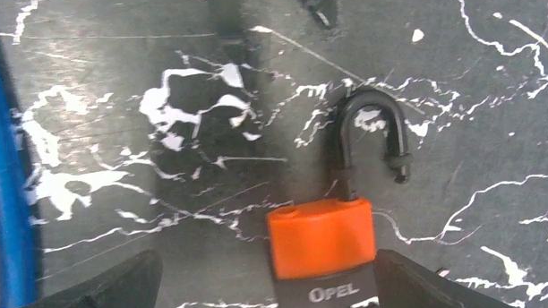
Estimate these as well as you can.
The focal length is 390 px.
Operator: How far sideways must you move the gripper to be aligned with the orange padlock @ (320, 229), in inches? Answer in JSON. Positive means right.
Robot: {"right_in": 1.0}
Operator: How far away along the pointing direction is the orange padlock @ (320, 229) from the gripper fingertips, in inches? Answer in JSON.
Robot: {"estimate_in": 0.3}
